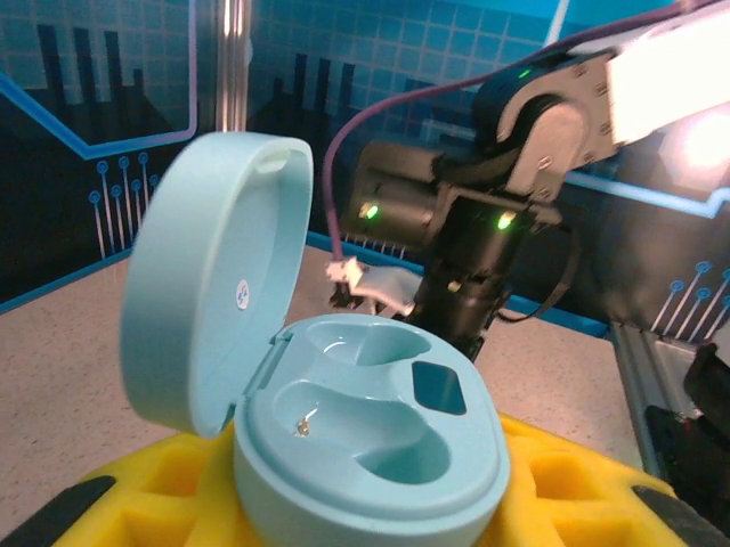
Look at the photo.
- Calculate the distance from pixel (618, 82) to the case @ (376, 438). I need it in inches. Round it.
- ~10 in
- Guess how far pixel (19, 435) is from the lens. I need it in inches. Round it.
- 15 in or so.
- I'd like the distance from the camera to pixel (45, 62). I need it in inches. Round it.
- About 20 in from the camera.
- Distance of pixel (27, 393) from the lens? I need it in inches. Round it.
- About 16 in.
